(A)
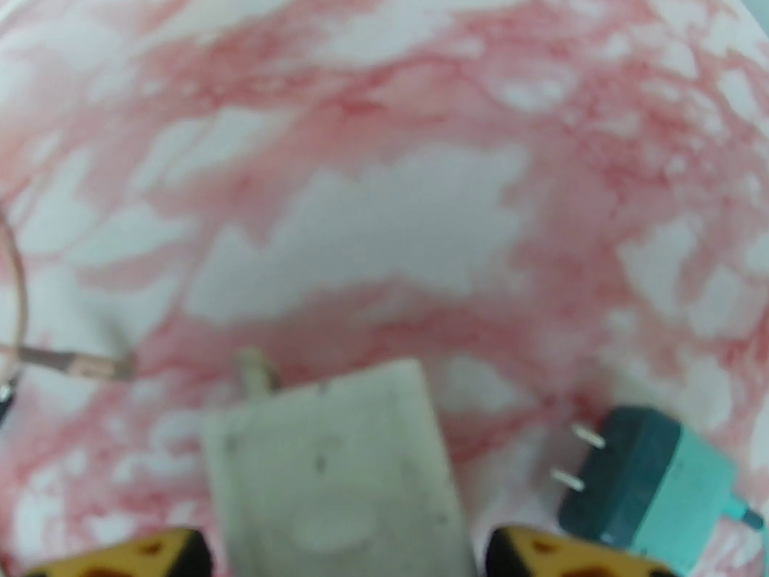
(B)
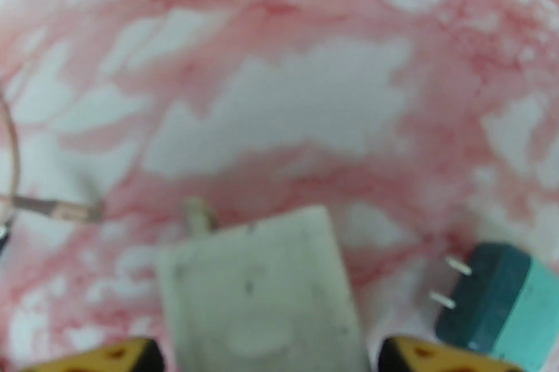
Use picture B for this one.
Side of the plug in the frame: right.
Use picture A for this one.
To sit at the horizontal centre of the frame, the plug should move left.
